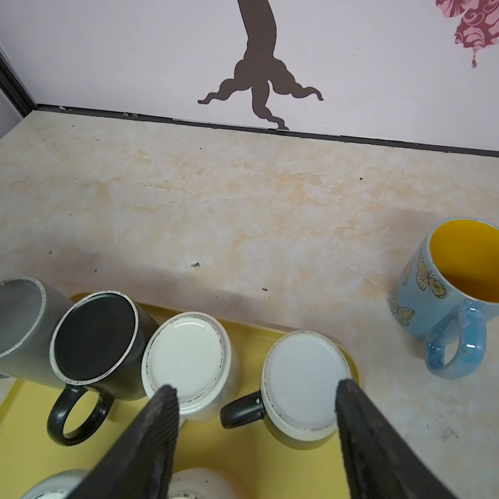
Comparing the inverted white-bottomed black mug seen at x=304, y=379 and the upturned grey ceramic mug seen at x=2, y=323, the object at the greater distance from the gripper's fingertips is the upturned grey ceramic mug.
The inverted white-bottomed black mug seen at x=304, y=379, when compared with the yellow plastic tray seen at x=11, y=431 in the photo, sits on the right.
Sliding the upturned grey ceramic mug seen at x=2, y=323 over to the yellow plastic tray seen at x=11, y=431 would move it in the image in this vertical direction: down.
